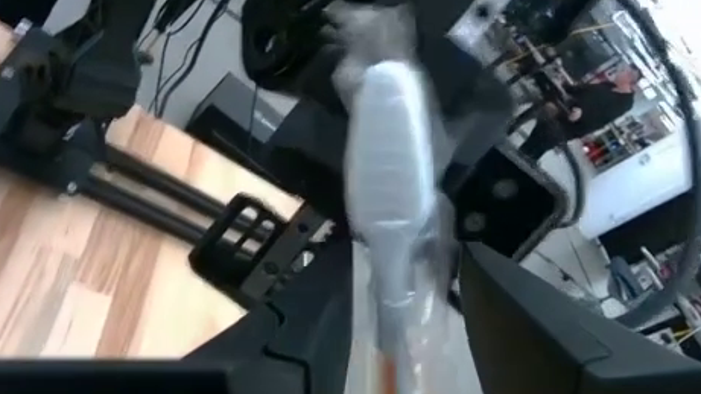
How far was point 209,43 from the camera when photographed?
251.2 cm

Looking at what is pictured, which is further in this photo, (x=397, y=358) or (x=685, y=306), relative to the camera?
(x=685, y=306)

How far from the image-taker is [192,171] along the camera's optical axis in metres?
0.700

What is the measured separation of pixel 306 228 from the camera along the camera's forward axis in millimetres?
196

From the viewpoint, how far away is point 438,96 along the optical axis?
6.30 inches

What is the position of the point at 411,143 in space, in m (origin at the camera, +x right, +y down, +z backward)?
(0.012, -0.011, -0.098)

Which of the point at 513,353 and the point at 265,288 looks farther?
the point at 265,288

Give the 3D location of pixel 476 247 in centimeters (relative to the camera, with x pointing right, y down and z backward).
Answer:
(2.6, 1.0, -10.0)

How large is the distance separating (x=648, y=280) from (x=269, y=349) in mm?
5294

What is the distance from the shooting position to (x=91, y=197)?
56.4 centimetres

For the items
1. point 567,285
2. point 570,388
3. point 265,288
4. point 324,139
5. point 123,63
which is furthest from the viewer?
point 567,285

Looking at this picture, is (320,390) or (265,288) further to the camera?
(265,288)

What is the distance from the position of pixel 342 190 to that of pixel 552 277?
4905mm

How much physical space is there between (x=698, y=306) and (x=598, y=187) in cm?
318.3

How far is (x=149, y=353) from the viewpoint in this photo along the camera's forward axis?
526mm

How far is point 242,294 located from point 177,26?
5.009ft

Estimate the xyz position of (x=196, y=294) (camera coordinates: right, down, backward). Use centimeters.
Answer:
(-18.5, 11.7, -60.6)

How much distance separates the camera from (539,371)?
0.224ft

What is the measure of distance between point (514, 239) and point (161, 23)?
141.3 cm

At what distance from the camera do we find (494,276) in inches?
3.35

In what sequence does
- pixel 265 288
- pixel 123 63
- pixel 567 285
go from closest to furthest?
1. pixel 265 288
2. pixel 123 63
3. pixel 567 285

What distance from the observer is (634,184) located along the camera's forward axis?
18.609 ft

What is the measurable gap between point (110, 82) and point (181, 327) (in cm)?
27.8
